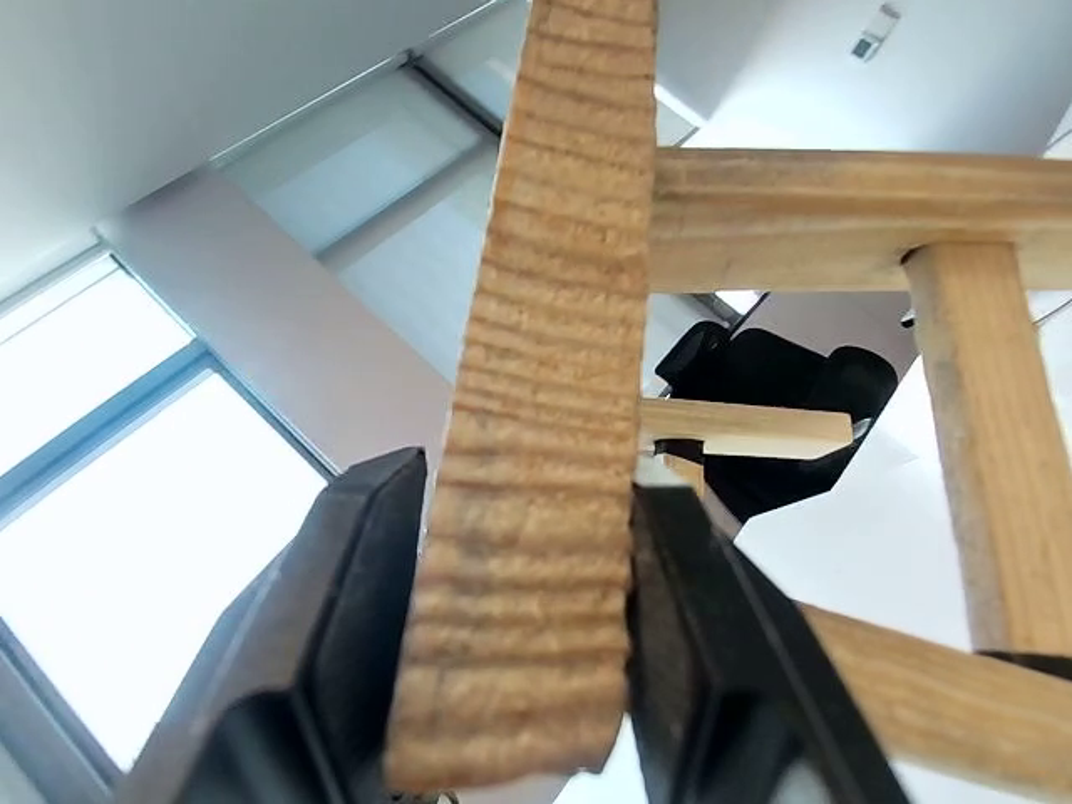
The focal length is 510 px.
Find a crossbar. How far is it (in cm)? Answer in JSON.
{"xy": [987, 436], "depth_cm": 10.9}
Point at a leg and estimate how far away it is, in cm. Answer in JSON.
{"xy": [836, 216], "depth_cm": 11.8}
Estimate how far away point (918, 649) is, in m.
0.089
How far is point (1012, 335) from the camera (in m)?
0.117
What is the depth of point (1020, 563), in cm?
10.1
